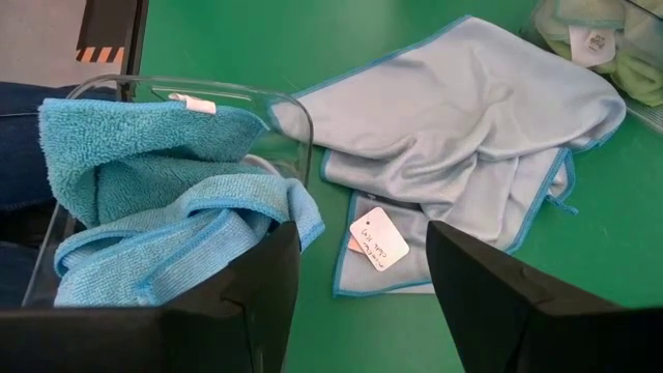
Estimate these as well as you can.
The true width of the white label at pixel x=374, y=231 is 3.6 cm.
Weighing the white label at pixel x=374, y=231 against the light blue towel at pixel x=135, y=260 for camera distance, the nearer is the light blue towel.
